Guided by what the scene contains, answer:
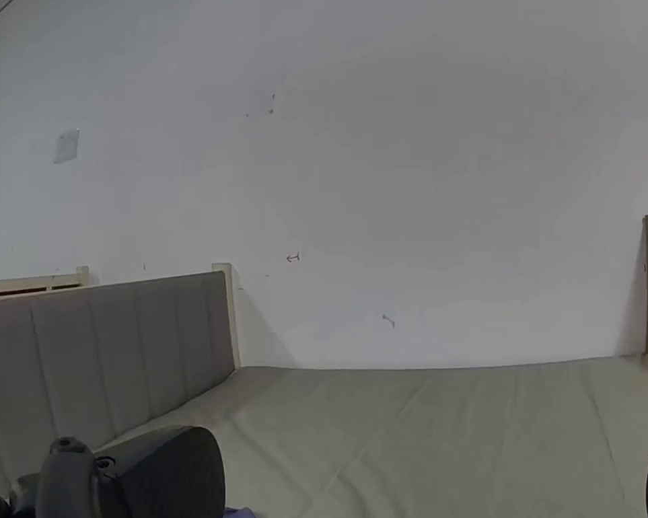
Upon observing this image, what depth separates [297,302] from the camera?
137.7 centimetres

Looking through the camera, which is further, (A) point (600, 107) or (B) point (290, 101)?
(B) point (290, 101)

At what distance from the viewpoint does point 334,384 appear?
1148 mm

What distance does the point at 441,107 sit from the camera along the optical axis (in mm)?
1194

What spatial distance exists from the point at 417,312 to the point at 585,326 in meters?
0.589

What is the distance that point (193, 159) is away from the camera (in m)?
1.508

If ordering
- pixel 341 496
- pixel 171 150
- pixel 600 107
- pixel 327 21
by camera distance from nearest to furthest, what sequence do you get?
pixel 341 496 → pixel 600 107 → pixel 327 21 → pixel 171 150

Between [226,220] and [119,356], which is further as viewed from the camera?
[226,220]

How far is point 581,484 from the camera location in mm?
454

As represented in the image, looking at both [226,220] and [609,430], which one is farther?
[226,220]

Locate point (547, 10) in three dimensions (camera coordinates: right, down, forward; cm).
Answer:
(76.1, -94.4, 104.4)

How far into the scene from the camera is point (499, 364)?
1.156 meters

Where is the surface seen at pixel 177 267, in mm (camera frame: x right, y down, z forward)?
(-611, 36, 1543)

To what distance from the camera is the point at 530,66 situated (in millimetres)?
1083

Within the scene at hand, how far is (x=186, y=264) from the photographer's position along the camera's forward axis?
5.008ft

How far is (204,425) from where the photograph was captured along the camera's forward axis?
0.893m

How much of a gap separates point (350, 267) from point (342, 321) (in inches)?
7.45

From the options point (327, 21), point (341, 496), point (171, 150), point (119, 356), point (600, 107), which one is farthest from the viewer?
point (171, 150)

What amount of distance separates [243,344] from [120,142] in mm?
1097

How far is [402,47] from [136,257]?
138.4 cm

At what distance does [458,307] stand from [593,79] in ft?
3.148

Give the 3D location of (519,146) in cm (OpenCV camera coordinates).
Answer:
(63.2, -38.2, 111.4)

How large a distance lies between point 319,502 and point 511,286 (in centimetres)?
91.4
